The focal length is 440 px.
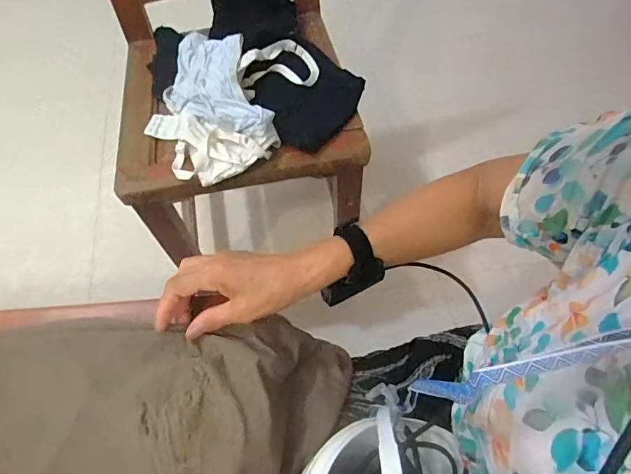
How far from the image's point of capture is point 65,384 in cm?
40.8

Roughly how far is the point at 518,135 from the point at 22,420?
1.22 meters

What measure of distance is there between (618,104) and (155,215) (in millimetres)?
1783

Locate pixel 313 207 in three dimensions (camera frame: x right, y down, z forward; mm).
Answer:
(-6, -70, 1065)

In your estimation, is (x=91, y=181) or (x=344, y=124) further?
(x=91, y=181)

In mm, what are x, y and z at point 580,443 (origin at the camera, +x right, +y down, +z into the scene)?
(155, 120, 257)

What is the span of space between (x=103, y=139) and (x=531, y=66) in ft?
5.00

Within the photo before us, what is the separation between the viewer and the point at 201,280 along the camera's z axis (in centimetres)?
39.2

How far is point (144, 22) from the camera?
2.525ft

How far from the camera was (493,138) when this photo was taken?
3.933ft

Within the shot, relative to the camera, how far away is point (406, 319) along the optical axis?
37.09 inches

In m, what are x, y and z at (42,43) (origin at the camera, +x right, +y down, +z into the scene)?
(-0.864, -0.611, 1.395)

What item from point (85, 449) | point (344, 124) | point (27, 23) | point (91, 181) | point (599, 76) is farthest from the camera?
point (599, 76)

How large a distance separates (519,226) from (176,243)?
56.1 cm

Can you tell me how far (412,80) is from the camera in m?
1.73

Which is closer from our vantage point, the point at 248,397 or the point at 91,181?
the point at 248,397

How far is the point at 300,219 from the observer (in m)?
1.07

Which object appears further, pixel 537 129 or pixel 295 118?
pixel 537 129

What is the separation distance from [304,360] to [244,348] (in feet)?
0.28

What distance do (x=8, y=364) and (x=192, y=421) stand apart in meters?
0.19

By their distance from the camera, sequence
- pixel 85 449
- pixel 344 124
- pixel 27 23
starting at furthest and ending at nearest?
pixel 27 23, pixel 344 124, pixel 85 449

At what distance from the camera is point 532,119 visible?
1.21 meters

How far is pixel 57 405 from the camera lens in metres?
0.40
